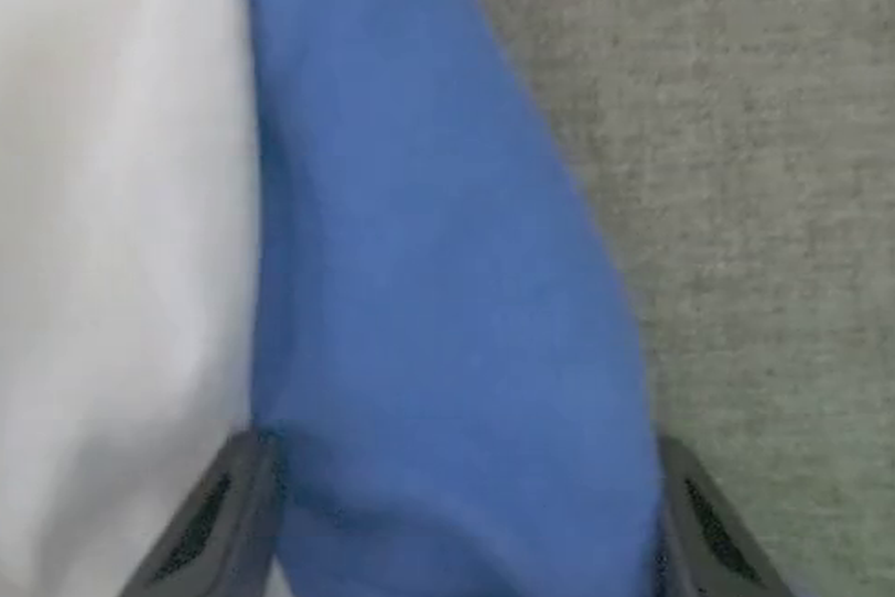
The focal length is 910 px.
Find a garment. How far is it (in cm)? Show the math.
Location: (451, 403)
Edges: (287, 452), (643, 381)
Apparent size = sqrt((643 - 287)^2 + (452 - 381)^2) = 363 px
Physical size ≈ 4.0 cm
Distance from the camera = focal length * physical size / apparent size = 910 * 4.0 / 363 = 10.0 cm
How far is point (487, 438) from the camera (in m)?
0.095
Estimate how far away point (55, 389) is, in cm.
10.7
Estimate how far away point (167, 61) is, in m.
0.103
